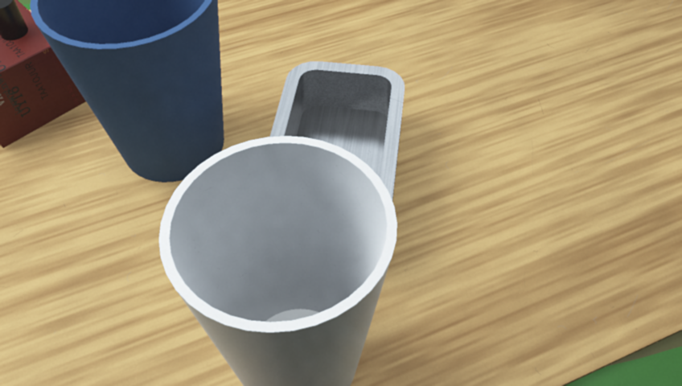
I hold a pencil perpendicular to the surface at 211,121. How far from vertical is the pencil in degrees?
83
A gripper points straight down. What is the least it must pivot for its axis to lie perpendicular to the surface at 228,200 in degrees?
84
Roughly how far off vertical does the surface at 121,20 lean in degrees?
7
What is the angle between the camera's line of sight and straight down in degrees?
38
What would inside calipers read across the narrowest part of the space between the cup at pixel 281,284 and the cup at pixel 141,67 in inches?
3
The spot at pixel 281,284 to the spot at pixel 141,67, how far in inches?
4
